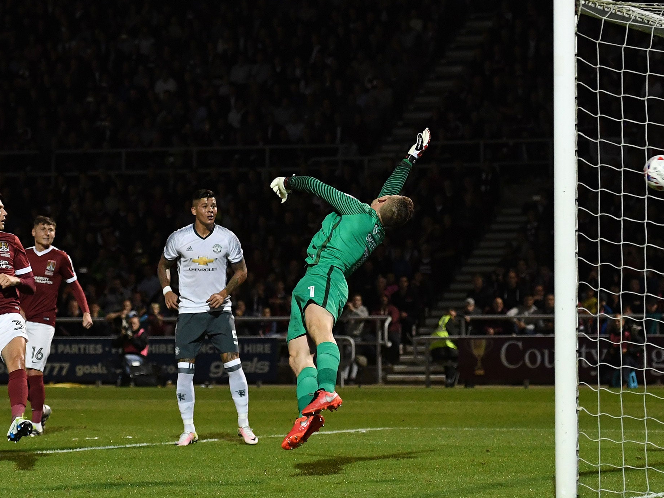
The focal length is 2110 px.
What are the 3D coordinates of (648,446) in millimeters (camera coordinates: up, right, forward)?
(-2003, 3215, 21408)

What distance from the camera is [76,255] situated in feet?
171

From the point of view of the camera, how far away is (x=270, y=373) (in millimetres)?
42549

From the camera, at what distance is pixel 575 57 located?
1342 cm

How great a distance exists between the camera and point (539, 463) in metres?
17.7

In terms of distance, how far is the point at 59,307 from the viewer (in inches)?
2027

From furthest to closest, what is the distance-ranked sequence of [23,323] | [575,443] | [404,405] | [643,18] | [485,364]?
[485,364]
[404,405]
[23,323]
[643,18]
[575,443]

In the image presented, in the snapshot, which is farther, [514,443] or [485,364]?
[485,364]

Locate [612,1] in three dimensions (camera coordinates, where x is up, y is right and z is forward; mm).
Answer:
(1716, 1948, 14653)

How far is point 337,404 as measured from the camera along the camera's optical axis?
49.1 feet

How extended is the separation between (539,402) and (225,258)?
11.7 m

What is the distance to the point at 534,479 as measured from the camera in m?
15.8

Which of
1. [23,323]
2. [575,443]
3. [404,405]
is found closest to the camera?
[575,443]

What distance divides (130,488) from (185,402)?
643 centimetres

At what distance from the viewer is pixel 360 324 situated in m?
42.4

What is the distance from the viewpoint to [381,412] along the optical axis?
30.6 metres

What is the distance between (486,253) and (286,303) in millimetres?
6574

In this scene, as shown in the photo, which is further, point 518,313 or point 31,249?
point 518,313

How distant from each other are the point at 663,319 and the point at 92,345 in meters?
12.3

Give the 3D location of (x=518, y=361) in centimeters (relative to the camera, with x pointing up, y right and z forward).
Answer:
(-210, 349, 3956)

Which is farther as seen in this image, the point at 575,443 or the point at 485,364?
the point at 485,364

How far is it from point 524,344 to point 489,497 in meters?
25.4

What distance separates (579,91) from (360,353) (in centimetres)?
1178
